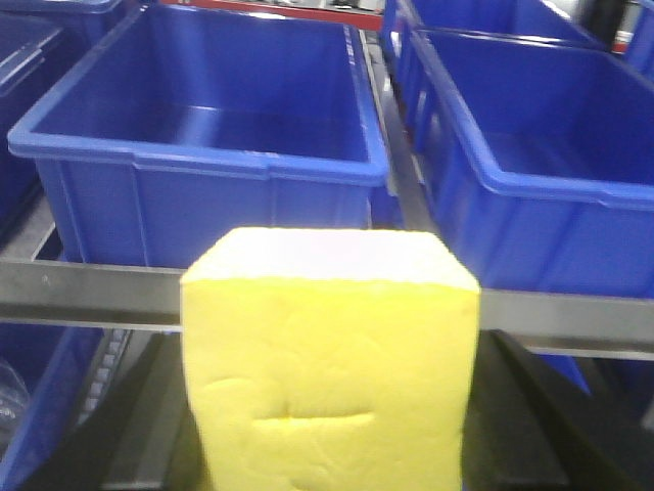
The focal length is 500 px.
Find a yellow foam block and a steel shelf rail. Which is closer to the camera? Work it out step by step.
Yellow foam block: pixel (329, 358), depth ≈ 8.3 cm
Steel shelf rail: pixel (82, 293), depth ≈ 59.8 cm
Depths: 8.3 < 59.8
Closer to the camera: yellow foam block
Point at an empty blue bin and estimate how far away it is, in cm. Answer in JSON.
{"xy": [204, 132], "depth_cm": 81.7}
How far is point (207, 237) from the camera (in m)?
0.50
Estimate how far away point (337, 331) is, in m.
0.08
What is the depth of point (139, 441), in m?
0.08
